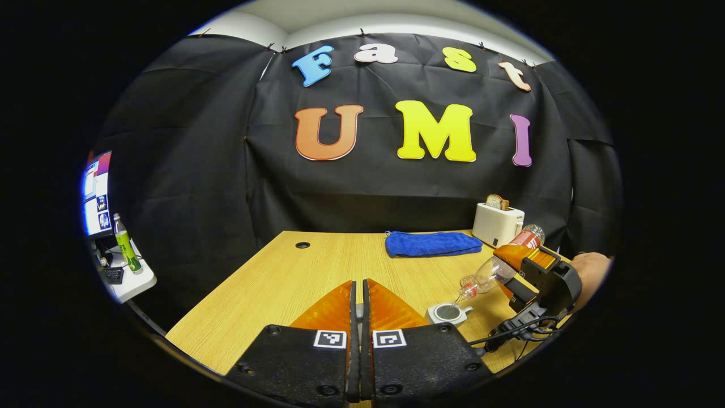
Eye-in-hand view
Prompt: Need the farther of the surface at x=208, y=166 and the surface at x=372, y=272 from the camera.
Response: the surface at x=208, y=166

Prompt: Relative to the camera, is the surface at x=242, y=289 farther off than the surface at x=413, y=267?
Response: no

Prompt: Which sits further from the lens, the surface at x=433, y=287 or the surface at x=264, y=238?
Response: the surface at x=264, y=238

